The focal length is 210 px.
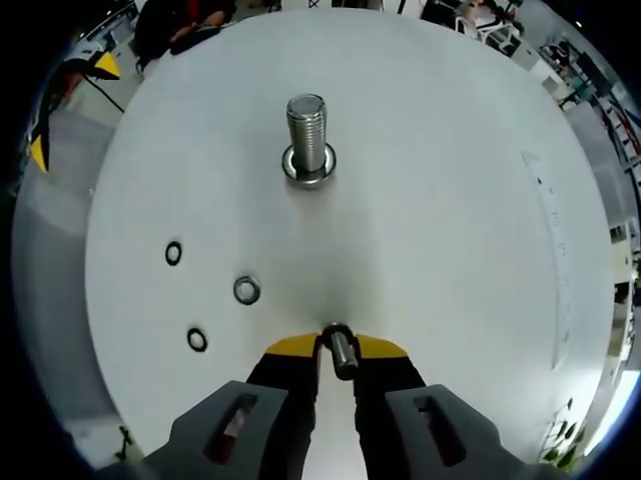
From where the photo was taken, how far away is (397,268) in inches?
5.47

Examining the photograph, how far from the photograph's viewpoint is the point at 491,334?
0.131 m

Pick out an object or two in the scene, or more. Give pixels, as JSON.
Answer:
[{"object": "small bolt", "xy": [342, 351]}]

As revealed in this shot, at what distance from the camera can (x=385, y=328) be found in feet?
0.431

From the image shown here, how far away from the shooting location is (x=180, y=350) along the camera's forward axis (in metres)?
0.122

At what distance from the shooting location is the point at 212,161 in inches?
5.92

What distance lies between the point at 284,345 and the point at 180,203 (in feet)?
0.462

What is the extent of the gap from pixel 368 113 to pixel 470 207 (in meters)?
0.122

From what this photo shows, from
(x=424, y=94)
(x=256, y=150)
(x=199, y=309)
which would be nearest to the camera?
(x=199, y=309)

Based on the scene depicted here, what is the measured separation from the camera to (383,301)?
0.442ft

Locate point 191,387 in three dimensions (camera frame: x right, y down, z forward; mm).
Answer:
(-110, 116, 116)

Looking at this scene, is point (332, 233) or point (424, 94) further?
point (424, 94)

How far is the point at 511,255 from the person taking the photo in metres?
0.144

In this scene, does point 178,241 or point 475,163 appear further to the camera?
point 475,163

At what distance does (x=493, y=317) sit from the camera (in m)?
0.133

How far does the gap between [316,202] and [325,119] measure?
65 mm

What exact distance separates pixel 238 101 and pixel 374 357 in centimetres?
23.8

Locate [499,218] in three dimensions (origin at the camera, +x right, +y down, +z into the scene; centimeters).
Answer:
(15.9, -2.4, 15.0)
